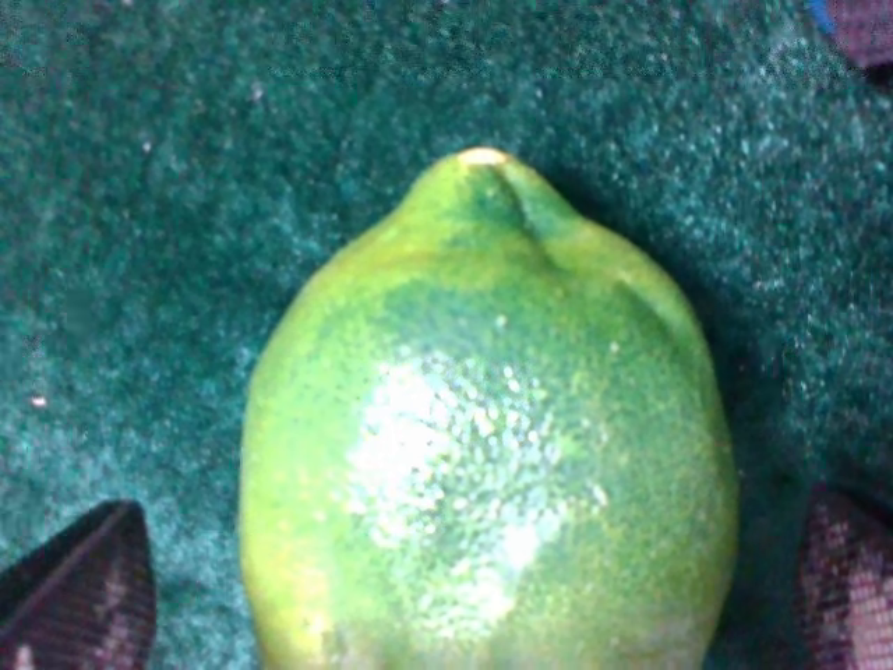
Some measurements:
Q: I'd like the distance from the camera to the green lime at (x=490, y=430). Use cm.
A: 8.0
